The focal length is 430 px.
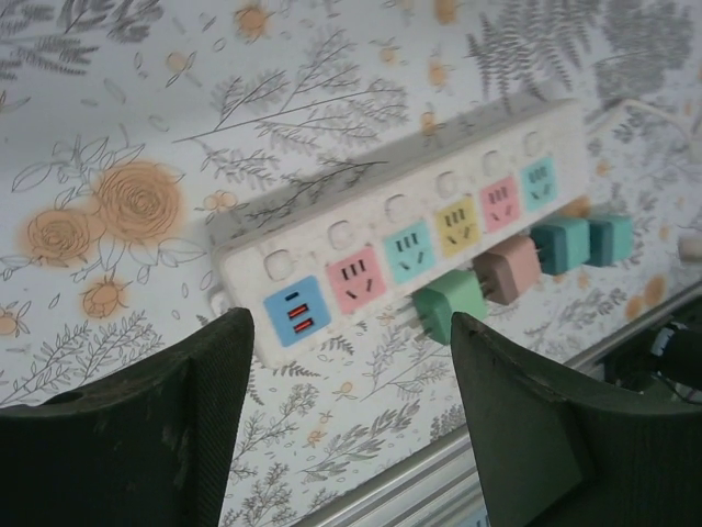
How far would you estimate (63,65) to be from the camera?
20.7 centimetres

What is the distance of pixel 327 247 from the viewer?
0.256m

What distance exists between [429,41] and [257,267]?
0.197m

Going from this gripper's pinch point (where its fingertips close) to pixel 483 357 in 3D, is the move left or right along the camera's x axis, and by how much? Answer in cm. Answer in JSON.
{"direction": "right", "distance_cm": 3.4}

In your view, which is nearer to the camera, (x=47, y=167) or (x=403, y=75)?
(x=47, y=167)

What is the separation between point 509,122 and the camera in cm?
31.9

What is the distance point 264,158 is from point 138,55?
0.083 meters

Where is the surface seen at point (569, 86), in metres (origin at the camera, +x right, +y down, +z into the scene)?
(0.191, -0.153, 0.365)

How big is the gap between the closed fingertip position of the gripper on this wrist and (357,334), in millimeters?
168

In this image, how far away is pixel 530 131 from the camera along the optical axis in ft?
1.024

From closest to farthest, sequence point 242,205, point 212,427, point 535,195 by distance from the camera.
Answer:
point 212,427, point 242,205, point 535,195

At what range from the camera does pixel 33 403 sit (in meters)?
0.228

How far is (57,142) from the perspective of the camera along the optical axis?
0.694 feet

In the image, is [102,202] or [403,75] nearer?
[102,202]

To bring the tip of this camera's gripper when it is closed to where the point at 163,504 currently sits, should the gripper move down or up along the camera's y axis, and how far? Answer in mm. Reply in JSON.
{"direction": "down", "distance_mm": 27}

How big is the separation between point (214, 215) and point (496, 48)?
9.59 inches

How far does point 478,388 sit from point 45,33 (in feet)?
0.801

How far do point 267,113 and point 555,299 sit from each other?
0.316m

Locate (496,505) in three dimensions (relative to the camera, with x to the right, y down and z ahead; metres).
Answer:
(0.036, 0.058, 0.102)

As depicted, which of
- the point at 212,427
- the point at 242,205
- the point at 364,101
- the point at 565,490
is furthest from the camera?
the point at 364,101

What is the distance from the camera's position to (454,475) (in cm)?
39.4

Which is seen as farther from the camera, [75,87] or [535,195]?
[535,195]

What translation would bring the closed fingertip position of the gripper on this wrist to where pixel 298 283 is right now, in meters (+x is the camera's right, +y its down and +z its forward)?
(-0.029, -0.007, 0.103)

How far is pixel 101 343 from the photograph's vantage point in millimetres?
238

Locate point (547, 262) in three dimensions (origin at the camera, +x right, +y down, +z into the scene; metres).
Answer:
(0.173, -0.001, 0.368)

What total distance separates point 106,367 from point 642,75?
50.8 centimetres

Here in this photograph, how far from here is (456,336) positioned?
0.461ft
